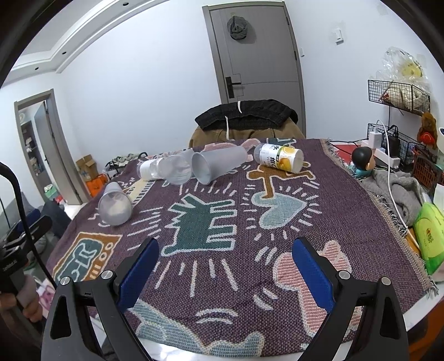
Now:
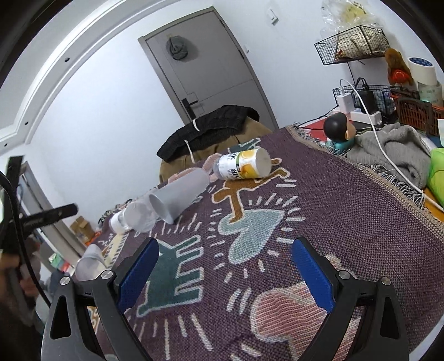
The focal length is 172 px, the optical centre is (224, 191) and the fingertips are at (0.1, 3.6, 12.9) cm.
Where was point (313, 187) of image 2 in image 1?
[331, 193]
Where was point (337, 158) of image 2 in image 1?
[354, 180]
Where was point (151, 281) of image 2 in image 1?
[181, 228]
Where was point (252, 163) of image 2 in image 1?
[291, 159]
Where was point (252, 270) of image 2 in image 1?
[278, 236]
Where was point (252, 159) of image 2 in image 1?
[291, 155]
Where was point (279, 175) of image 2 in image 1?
[306, 176]
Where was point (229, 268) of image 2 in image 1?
[259, 230]
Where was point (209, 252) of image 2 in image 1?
[243, 215]
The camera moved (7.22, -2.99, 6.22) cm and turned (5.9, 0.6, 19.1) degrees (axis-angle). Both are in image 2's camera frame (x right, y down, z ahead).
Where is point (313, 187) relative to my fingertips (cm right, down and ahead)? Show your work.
Same point in image 1: (331, 193)
Lens distortion: too large to triangulate
Depth ≈ 25.9 cm
Right of the camera ≈ 14.7 cm
Down from the camera ≈ -0.7 cm
Offset = (right, down, depth) − fingertips = (14.7, -0.7, 25.9) − (0.1, 3.6, 12.9) = (14.6, -4.3, 13.0) cm
Would closing now pinch that exact spot? no
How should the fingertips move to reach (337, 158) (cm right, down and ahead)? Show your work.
Same point in image 1: (354, 180)
Lens distortion: too large to triangulate
Depth ≈ 25.8 cm
Right of the camera ≈ 20.3 cm
Down from the camera ≈ -5.9 cm
Offset = (right, down, depth) − fingertips = (20.3, -5.9, 25.8) − (0.1, 3.6, 12.9) = (20.2, -9.5, 12.9) cm
Would closing now pinch that exact spot? no
